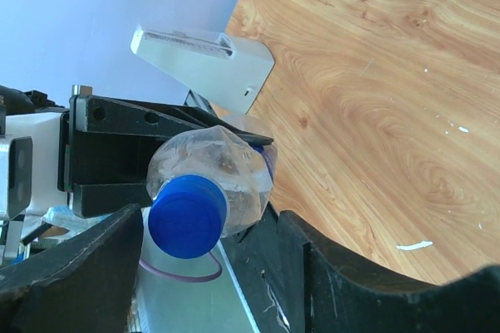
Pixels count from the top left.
Prompt: How far does the arm still need to advance before the fingertips are even with the bottle at column 203, row 161? Measure in cm. Just the number.
Response: 3.1

Prompt: lateral delta fingertips to the dark blue cap at column 188, row 209
Measure in cm. Just the number. Count left as positive.
Response: +0.7

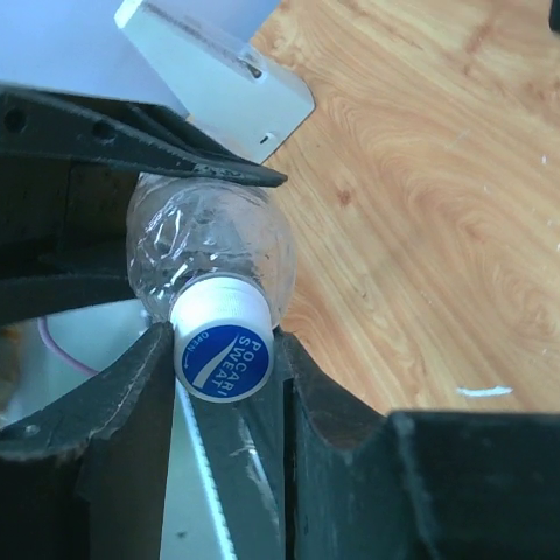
Prompt: How far does the arm still need to advance before the fingertips are even with the bottle at column 211, row 247? Measure in cm. Just the number.
Response: 3.8

Prompt: lateral delta fingertips to the bottle at column 211, row 247
Measure in cm. Just the number. Count left as positive.
Response: +0.6

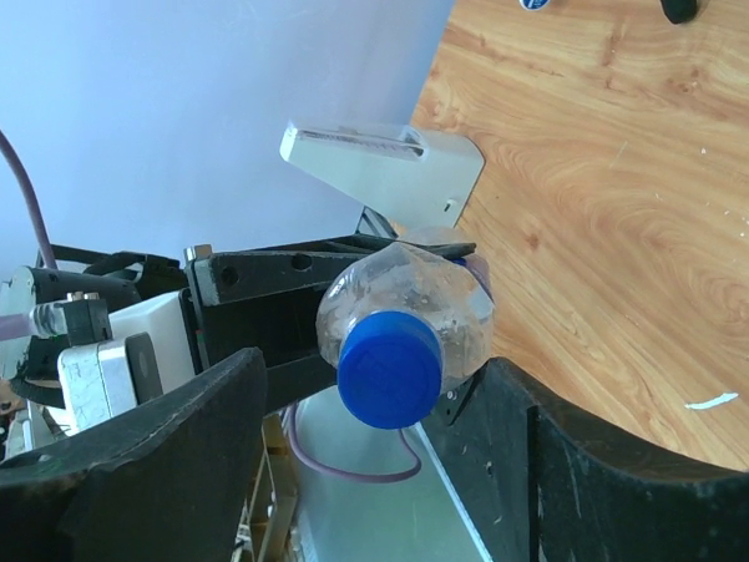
Prompt: lateral delta fingertips to the dark blue cap at column 390, row 366
Measure in cm. Just the number. Positive means left.
Response: -0.5

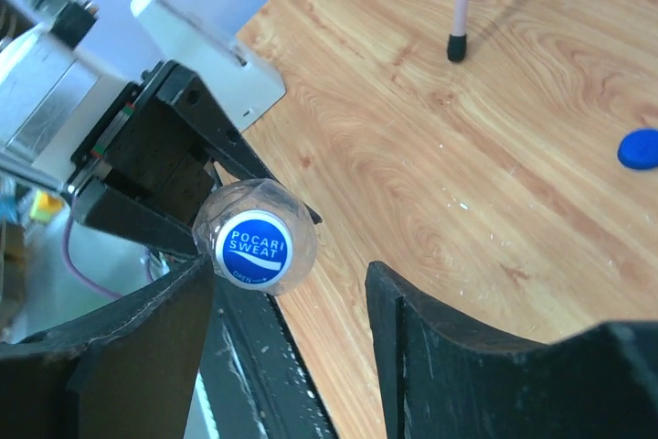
Prompt: lateral delta fingertips to the bottle at column 252, row 228
Measure in cm. Just the number. Count left as positive.
Response: +1.3

